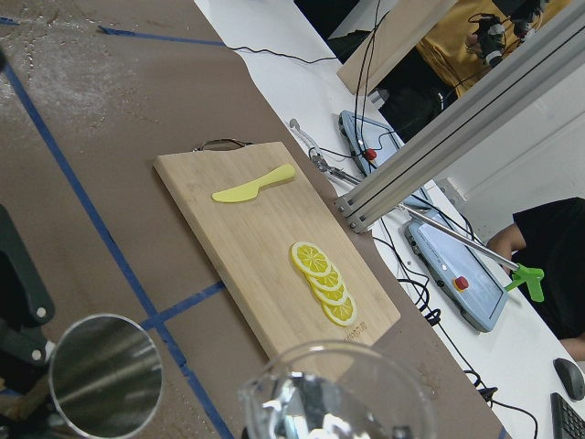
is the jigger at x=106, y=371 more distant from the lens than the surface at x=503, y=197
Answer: No
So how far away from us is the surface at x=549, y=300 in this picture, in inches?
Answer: Roughly 57.1 inches
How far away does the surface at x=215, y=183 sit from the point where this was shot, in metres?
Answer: Roughly 0.536 metres
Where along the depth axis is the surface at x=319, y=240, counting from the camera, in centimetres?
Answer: Roughly 59.8 centimetres
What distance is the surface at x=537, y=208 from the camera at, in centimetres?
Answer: Roughly 151.6 centimetres
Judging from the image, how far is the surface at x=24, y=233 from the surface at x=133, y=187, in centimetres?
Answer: Roughly 12.7 centimetres
